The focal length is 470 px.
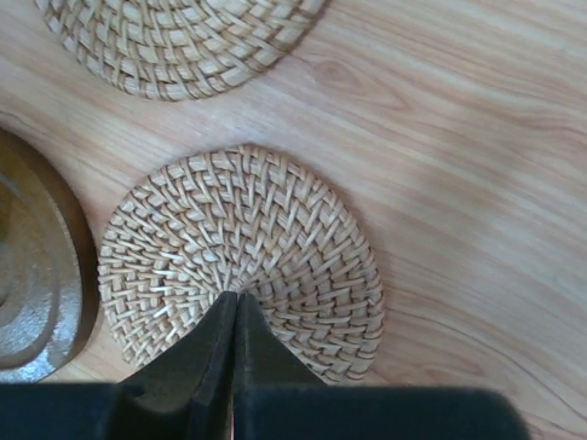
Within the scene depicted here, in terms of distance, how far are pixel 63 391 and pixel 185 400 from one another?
37 mm

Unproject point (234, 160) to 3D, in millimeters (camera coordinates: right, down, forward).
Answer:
(-18, -18, 141)

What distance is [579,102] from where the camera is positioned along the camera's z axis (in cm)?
12.1

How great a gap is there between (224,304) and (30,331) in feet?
0.327

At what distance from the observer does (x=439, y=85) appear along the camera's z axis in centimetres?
12.8

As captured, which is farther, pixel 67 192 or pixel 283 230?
pixel 67 192

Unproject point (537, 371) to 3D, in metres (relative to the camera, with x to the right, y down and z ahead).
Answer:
(0.068, 0.043, 0.135)

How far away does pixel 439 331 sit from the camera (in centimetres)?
14.2

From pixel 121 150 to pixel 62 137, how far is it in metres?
0.025

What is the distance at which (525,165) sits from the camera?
0.416 ft

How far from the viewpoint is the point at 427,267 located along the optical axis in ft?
0.453

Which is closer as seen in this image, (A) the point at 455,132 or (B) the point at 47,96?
(A) the point at 455,132

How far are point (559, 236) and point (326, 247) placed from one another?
0.062 metres

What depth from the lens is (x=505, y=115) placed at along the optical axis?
0.412 feet

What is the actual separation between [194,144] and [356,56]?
0.054 m

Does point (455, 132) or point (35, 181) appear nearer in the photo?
point (455, 132)

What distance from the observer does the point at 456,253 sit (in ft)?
0.446

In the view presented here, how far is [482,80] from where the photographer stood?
0.125 meters

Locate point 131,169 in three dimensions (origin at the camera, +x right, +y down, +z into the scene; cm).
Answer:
(-5.4, -1.7, 15.4)

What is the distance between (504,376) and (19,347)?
178 millimetres

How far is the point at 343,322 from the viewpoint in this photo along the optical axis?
5.63 inches
